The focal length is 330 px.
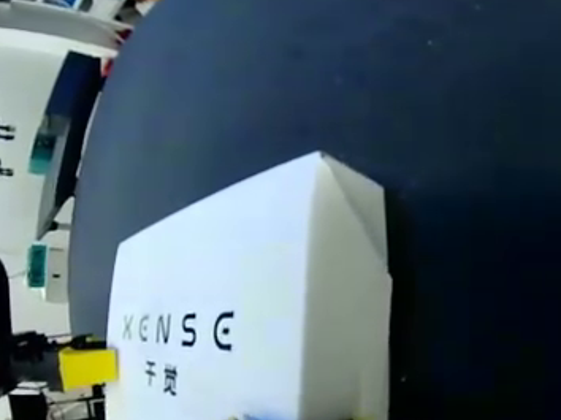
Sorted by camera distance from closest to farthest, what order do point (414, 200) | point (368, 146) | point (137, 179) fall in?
point (414, 200) < point (368, 146) < point (137, 179)

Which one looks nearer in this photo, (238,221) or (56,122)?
(238,221)

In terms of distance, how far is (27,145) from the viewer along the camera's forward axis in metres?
2.39

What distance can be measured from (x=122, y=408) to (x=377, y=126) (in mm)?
218

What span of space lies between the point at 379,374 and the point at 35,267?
2.84 meters

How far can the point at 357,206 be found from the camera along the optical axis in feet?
0.39

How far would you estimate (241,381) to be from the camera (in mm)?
103

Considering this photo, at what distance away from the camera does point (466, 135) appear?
0.384ft

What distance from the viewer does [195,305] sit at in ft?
0.44

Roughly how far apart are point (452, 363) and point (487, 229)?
0.05 meters

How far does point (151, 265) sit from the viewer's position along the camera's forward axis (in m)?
0.18

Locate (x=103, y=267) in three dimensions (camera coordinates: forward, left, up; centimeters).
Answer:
(40.5, 24.2, -6.6)

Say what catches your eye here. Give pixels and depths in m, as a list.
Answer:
- box [252,314]: 0.109 m

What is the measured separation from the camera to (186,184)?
26.3 centimetres

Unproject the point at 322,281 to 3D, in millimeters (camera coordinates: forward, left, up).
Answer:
(102, -13, -22)

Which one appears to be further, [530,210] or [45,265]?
[45,265]

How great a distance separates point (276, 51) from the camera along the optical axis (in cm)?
21.8

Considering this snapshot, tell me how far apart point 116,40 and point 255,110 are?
12.113 ft
